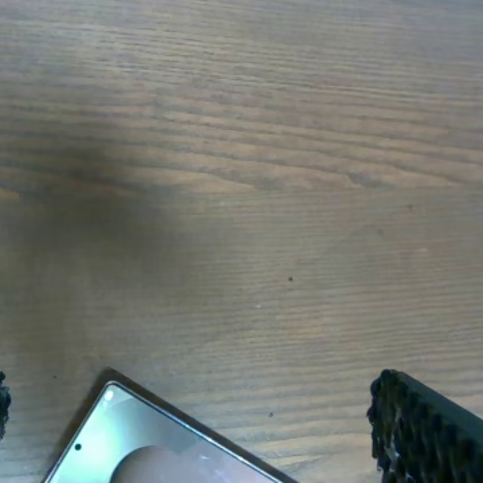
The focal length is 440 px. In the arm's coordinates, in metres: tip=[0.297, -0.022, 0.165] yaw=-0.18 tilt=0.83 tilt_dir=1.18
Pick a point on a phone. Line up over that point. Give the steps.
Phone: pixel (138, 442)
Spot straight below the gripper: (127, 398)
Offset right in the image ≈ 0.008 m
Offset up in the image ≈ -0.023 m
Image right, in the arm's axes = (cos(yaw), sin(yaw)) = (cos(-0.18), sin(-0.18)) = (0.984, -0.179)
Image up, in the arm's axes = (-sin(yaw), cos(yaw)) = (0.179, 0.984)
Move = offset right × image right + offset up × image up = 0.008 × (0.984, -0.179) + (-0.023) × (0.179, 0.984) = (0.004, -0.024) m
Goal = tip + move = (0.297, -0.022) + (0.004, -0.024) = (0.301, -0.046) m
Distance to move = √(0.004² + (-0.024)²) = 0.024 m
Lined up before moving (within 0.02 m)? 0.024 ≥ 0.02, so no
